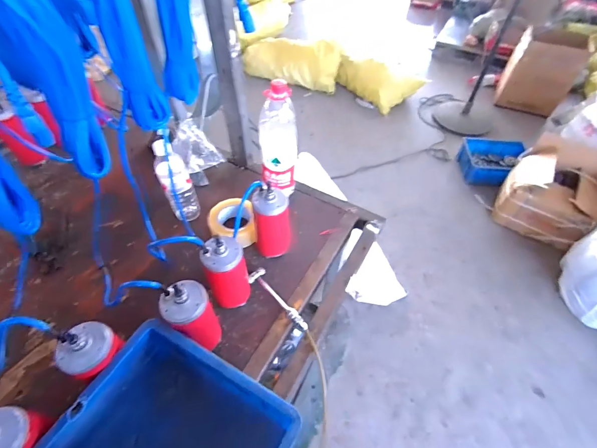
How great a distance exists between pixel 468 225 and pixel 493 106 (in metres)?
1.18

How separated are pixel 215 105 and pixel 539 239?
1.70 meters

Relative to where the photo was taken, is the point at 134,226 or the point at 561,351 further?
the point at 561,351

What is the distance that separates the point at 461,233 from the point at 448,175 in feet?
1.48

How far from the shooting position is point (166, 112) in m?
0.58

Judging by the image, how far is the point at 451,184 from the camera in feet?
6.74

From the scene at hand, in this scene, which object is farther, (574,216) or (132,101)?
(574,216)

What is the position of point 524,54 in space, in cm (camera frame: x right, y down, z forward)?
(152.9, -114.5, 224.3)

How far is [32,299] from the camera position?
0.71m

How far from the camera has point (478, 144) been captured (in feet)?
6.86

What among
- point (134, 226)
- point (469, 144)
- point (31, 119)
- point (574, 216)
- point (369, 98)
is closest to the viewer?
point (31, 119)

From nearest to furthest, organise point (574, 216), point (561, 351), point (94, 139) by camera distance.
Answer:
point (94, 139) → point (561, 351) → point (574, 216)

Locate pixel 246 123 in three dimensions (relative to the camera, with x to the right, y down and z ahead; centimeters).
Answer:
(-14.1, -27.2, 89.4)

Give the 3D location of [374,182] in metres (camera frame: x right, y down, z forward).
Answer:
(0.500, -0.276, 2.181)

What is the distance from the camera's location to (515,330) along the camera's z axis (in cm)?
153.1

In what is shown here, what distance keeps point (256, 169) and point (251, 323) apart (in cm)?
47.6

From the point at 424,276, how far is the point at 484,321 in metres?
0.32

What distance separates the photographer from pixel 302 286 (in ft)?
2.49

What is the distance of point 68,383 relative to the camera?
0.65 m

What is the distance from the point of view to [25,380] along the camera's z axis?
609mm

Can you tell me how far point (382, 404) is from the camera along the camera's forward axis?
1.32 metres

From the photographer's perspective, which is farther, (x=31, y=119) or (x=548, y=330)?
(x=548, y=330)

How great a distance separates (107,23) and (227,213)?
456mm
